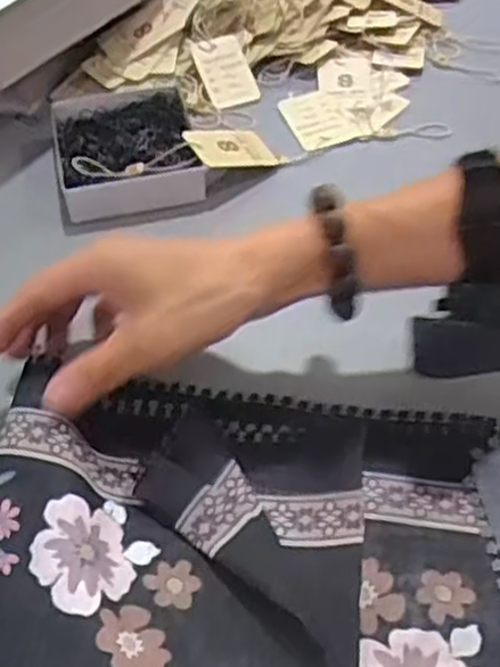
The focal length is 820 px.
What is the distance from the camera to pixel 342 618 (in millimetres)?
373

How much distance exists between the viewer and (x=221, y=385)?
18.45 inches

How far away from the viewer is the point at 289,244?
0.397m

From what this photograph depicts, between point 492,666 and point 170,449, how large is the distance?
18.2cm

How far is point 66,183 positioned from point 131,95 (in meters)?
0.099

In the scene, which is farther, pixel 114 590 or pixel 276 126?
pixel 276 126

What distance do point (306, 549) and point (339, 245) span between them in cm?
14.7

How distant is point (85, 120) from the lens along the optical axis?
24.14 inches

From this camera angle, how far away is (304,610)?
37.5 cm

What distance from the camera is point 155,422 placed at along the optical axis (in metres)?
0.452

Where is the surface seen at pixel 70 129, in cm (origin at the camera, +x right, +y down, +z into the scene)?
(-13.2, -15.0, 60.6)

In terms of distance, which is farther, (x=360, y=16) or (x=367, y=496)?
(x=360, y=16)

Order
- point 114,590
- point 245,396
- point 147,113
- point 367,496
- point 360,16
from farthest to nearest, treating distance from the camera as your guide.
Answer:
1. point 360,16
2. point 147,113
3. point 245,396
4. point 367,496
5. point 114,590

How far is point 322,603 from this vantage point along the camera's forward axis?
37.7 centimetres

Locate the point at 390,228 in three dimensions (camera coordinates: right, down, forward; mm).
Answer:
(66, -49, 401)

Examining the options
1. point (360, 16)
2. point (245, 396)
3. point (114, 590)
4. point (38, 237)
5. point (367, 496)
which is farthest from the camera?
point (360, 16)

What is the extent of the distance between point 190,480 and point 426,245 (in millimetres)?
163

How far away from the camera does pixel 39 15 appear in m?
0.584

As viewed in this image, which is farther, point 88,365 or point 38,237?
point 38,237

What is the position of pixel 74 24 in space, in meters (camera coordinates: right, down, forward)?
(-0.131, -0.229, 0.619)

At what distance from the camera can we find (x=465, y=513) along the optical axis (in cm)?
41.7

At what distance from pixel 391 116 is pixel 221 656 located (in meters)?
0.431

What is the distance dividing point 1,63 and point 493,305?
1.217 ft
